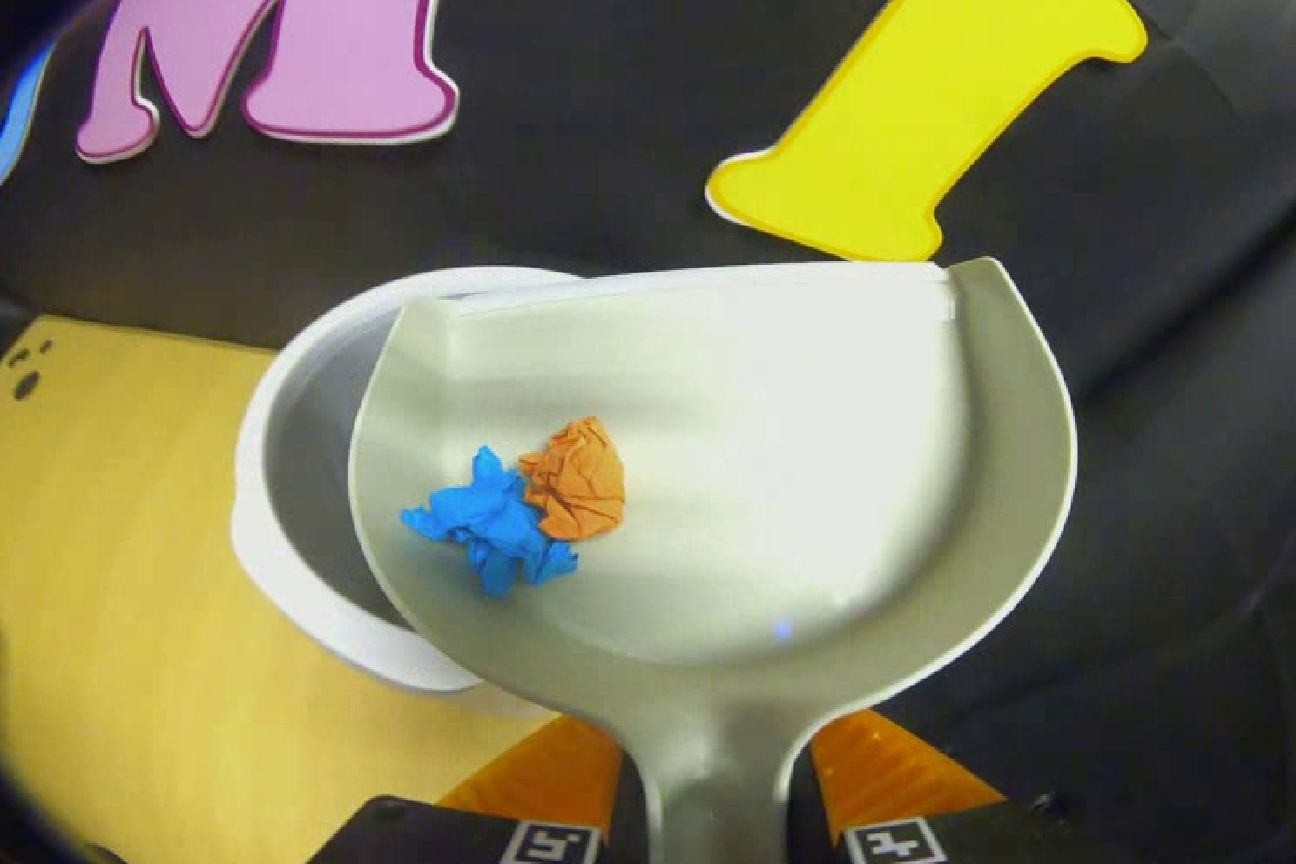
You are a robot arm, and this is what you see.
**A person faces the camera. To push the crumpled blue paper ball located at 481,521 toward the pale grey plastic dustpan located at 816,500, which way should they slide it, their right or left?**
left

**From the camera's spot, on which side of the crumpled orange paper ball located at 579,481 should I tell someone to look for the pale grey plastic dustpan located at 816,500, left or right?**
right

